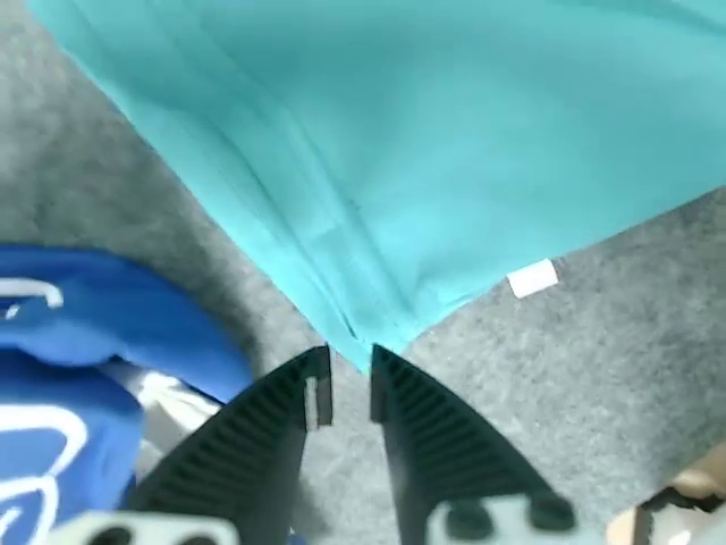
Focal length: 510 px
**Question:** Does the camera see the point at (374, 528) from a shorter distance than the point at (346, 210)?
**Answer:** Nope

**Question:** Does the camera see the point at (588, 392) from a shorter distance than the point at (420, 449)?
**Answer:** Nope

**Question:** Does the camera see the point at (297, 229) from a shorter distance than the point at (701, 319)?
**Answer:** Yep

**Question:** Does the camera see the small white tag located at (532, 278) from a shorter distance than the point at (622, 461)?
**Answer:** Yep

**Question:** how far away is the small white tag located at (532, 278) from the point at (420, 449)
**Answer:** 4.0 inches

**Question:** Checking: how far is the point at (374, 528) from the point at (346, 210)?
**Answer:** 5.7 inches

